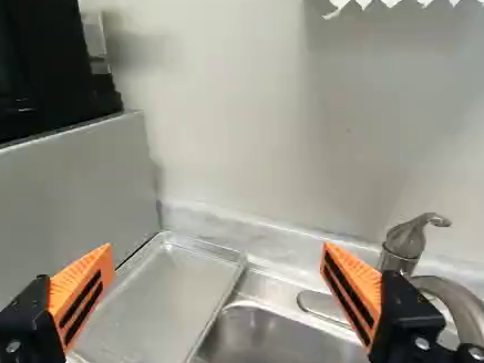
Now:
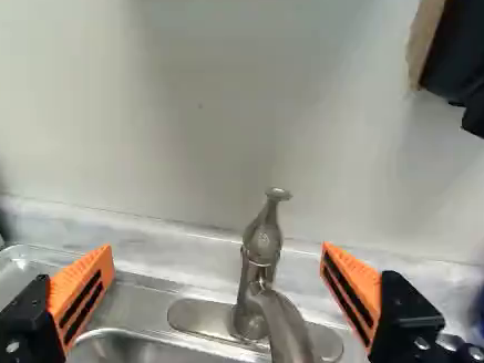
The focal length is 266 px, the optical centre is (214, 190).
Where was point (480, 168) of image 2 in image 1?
out of view
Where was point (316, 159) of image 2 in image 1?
[449, 180]
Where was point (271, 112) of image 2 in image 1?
[412, 138]
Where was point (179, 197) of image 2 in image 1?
[311, 204]
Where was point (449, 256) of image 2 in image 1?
out of view
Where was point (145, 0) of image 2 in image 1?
[319, 55]
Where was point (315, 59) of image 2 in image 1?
[458, 99]
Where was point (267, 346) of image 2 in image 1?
hidden
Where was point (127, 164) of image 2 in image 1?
[271, 174]
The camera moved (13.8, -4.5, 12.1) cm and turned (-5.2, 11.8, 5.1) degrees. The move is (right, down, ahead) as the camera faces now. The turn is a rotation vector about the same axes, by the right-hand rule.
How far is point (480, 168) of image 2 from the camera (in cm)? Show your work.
Match in image 1: out of view, so can't triangulate
Depth by eye ≈ 31.6 cm
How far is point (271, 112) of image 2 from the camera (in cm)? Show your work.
Match in image 1: (412, 138)
Lens distortion: small
With the camera's turn undone = (412, 138) rotated by (5.2, -11.8, -5.1) degrees = (335, 106)
Parallax in x = 335 - 271 = 64 px
Pixels from centre = 335 - 214 = 121 px
Depth = (focal length * move right - pixels from centre * move ahead) / parallax = (266 * 13.8 - 121 * 12.1) / 64 = (3670.8 - 1464.1) / 64 = 2206.7 / 64 = 34.5 cm
